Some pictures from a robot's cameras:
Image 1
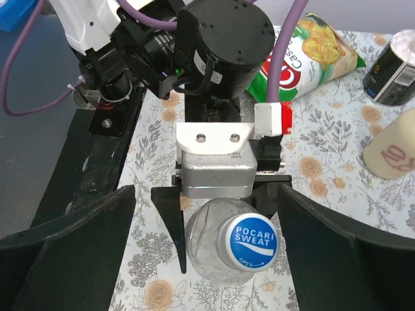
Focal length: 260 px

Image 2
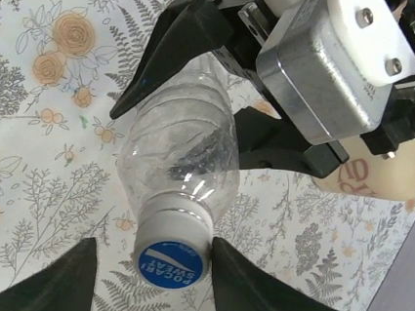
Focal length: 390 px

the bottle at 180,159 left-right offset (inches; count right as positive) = 0.5
